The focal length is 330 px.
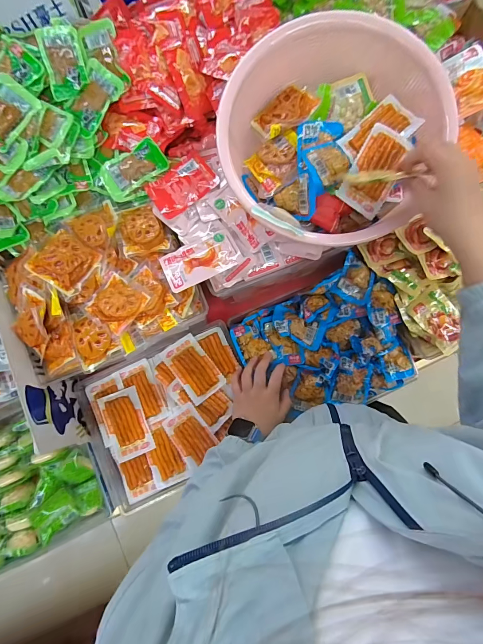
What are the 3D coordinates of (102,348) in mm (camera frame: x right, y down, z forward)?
(-220, 42, 524)

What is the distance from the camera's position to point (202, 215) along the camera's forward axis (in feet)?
1.899

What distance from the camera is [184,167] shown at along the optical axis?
1.904 ft

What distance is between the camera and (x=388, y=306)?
0.609 m

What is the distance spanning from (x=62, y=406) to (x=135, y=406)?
0.393 feet

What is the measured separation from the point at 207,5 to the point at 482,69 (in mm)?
462

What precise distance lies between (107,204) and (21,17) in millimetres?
315

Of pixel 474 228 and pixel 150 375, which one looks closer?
pixel 474 228

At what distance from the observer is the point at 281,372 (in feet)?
1.922

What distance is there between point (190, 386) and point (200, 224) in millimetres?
291

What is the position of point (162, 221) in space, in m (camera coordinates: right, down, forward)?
(-0.138, -0.175, 0.577)

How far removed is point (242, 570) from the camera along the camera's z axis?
213 millimetres

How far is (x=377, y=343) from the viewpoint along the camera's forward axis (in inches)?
24.04

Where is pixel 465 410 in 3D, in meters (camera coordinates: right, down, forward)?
(0.268, 0.105, 0.395)

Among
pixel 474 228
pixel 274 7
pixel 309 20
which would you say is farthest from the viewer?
pixel 274 7

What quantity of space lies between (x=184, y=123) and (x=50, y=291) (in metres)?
0.360

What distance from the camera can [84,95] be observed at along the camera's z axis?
1.749 ft

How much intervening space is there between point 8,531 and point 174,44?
0.892m

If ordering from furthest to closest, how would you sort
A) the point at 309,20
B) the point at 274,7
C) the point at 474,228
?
the point at 274,7, the point at 309,20, the point at 474,228

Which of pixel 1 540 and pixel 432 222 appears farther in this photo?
pixel 1 540

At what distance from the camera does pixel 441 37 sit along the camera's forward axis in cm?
56.9

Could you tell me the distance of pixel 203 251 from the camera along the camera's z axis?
0.557 m

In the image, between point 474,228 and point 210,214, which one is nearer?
point 474,228
